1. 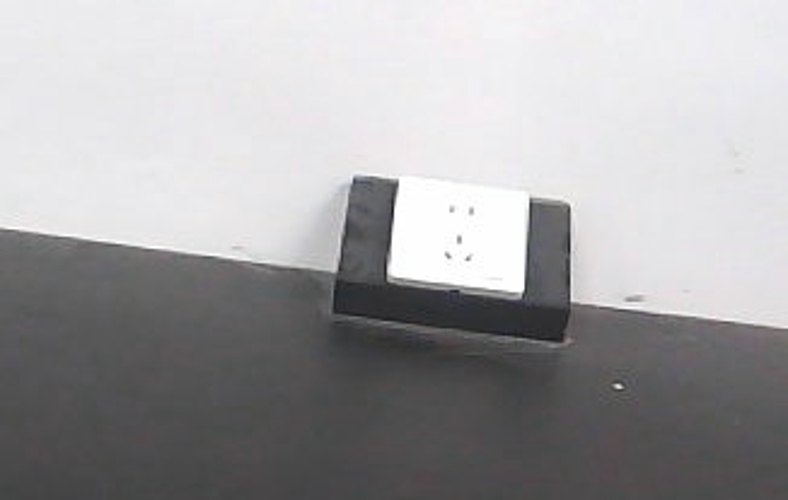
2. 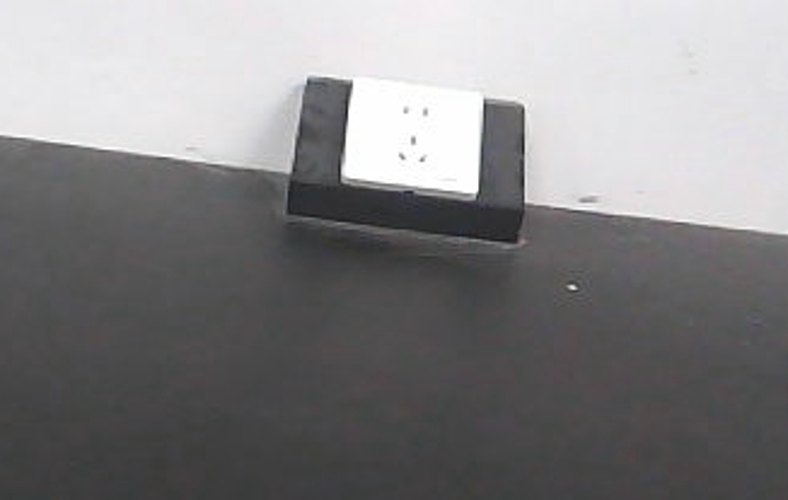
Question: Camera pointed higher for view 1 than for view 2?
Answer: Yes.

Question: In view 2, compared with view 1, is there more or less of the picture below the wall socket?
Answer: More.

